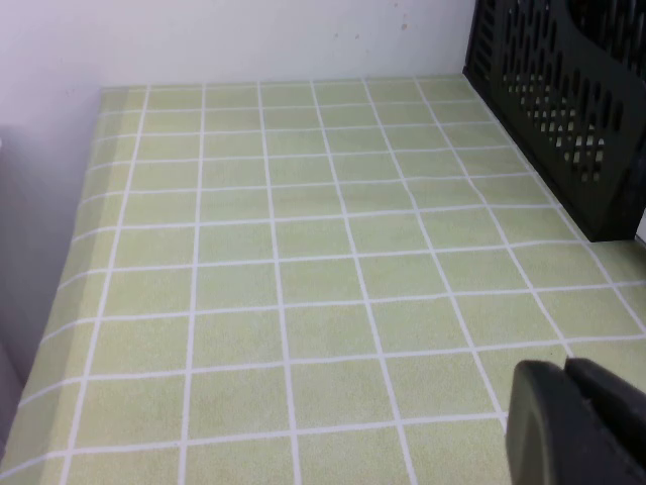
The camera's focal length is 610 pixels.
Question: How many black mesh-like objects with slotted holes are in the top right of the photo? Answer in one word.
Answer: One

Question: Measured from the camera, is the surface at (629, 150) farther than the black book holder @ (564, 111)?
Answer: No.

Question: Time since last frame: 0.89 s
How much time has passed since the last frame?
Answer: 0.89 s

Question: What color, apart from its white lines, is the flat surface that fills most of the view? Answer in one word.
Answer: Green

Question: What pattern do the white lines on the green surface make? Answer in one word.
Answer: Grid

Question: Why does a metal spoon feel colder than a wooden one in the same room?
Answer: Metal conducts heat away from your hand faster than wood does.

